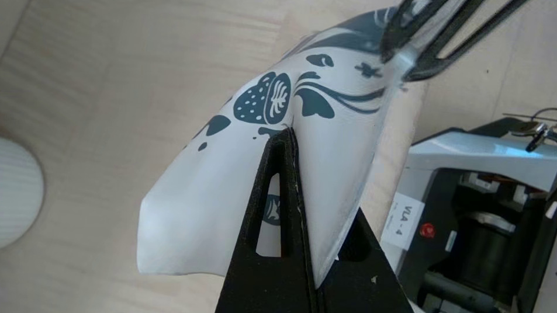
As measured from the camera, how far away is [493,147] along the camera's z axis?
31.63 inches

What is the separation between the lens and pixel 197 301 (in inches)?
10.93

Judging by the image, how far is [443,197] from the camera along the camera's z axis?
2.653ft

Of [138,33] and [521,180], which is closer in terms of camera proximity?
[138,33]

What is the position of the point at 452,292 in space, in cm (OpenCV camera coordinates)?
(36.7, 29.0, 81.9)

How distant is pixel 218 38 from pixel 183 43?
1.17 inches

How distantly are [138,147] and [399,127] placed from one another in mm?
206

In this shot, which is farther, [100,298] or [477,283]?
[477,283]

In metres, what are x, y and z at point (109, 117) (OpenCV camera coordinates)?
(-0.141, -0.032, 0.309)

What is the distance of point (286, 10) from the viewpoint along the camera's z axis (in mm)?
317

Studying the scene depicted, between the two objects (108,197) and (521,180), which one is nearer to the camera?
(108,197)

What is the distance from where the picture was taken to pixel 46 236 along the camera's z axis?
29.1 centimetres

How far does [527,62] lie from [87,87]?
1.172 meters

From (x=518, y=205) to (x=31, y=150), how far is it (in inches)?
35.74

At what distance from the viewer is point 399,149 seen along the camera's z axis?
293mm

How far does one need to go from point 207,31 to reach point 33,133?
0.170m

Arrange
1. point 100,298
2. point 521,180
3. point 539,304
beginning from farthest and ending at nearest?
1. point 521,180
2. point 539,304
3. point 100,298

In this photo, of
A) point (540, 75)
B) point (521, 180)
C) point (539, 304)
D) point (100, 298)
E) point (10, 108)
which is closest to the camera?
point (100, 298)

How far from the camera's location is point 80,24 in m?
0.325

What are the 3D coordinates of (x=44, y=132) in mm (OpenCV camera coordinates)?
(-197, -20, 309)

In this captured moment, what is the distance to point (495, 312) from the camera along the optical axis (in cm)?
79.1

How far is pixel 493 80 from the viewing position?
107.8cm

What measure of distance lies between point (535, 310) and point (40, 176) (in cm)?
51.7
